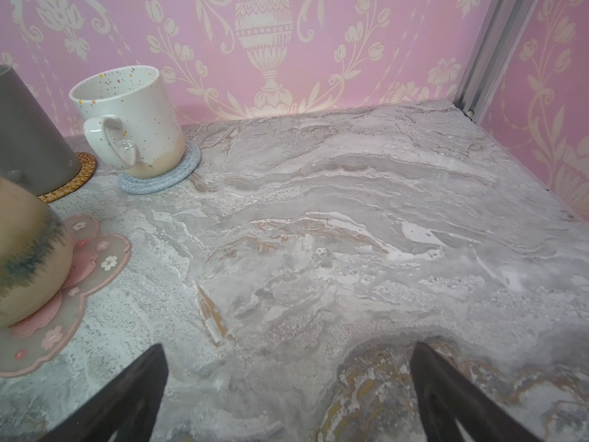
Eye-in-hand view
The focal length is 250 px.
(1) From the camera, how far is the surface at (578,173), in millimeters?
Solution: ~279 millimeters
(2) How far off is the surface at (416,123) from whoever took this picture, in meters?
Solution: ~0.352 meters
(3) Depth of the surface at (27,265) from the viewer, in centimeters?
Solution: ~16.6 centimeters
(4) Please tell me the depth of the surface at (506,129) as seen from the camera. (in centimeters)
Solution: ~36.2 centimeters
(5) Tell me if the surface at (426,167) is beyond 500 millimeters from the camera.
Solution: nope
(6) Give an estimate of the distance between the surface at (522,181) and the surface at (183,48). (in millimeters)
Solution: ~458 millimeters
